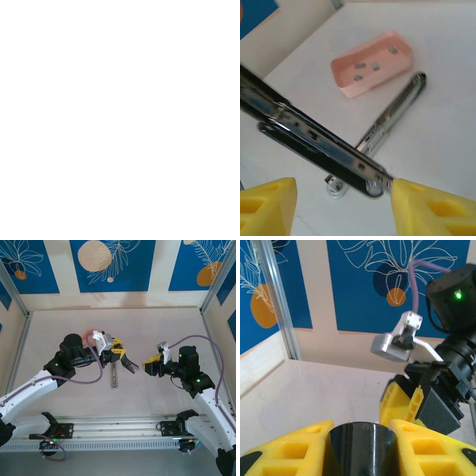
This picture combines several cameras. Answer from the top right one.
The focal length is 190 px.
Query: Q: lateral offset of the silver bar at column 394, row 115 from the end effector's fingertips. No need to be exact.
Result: The sideways correction needed to align the end effector with the silver bar at column 394, row 115 is 9 centimeters right.
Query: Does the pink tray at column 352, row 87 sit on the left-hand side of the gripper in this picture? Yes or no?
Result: no
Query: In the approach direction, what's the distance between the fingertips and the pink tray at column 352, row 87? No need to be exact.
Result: To be level with the pink tray at column 352, row 87, the gripper must still advance 34 centimeters.
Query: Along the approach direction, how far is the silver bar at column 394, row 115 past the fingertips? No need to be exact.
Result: Along the tool axis, the silver bar at column 394, row 115 sits beyond the tool tip by 25 centimeters.
